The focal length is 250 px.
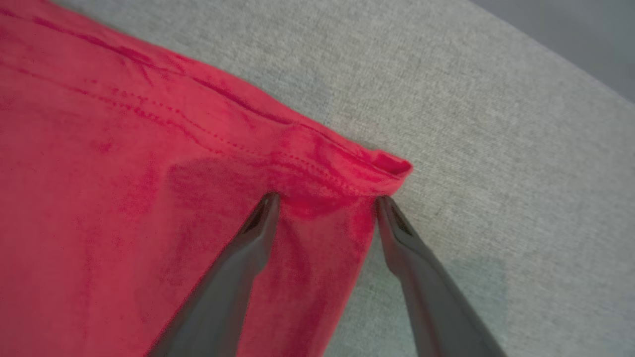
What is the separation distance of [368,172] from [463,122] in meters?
0.05

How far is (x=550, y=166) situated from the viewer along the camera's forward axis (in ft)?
0.37

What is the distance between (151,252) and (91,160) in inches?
2.09

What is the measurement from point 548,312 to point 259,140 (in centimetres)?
16.2

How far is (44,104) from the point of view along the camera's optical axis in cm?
10.1

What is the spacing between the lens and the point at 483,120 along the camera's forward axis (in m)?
0.11

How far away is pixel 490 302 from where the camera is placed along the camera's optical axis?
0.363ft

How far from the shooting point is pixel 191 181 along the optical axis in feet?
0.38

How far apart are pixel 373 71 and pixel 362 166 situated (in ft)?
0.14

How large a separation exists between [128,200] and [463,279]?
6.38 inches

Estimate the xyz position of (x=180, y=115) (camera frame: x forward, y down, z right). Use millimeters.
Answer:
(114, -29, -64)

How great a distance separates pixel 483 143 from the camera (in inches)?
4.35

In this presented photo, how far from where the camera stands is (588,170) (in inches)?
4.45

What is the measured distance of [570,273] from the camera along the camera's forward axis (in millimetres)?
110

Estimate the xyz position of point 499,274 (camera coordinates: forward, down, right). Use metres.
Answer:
(0.112, 0.046, 0.087)

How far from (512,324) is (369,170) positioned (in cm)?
10.1

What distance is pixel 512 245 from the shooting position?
11.2cm

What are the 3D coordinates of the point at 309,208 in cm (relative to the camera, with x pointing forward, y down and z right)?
(10.9, 1.4, -0.3)
